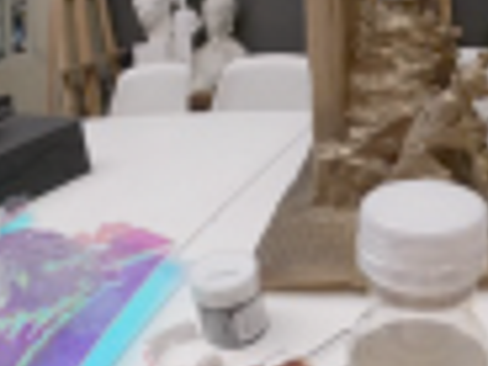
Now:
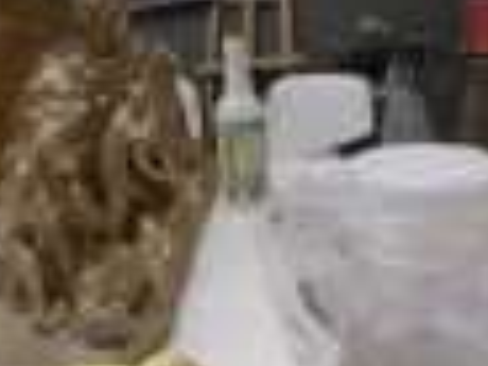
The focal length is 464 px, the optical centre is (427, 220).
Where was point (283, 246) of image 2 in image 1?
out of view
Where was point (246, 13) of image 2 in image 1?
out of view
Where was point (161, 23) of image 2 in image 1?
out of view
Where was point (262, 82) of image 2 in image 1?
hidden
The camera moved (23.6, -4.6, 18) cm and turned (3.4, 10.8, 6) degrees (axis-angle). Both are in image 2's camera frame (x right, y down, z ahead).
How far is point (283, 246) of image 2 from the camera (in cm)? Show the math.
In image 1: out of view, so can't triangulate
Depth ≈ 46.8 cm
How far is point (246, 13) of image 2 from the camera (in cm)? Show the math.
In image 1: out of view, so can't triangulate
Depth ≈ 190.7 cm
